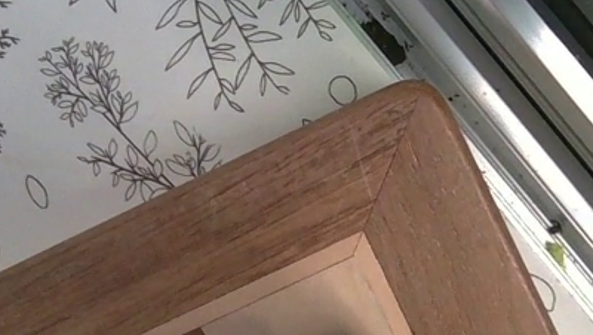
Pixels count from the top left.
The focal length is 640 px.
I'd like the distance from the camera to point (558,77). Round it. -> 13cm
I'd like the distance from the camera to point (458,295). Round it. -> 11cm
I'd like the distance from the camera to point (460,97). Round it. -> 15cm
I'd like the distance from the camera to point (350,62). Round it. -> 13cm
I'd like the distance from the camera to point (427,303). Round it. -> 11cm
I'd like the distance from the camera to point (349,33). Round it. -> 13cm
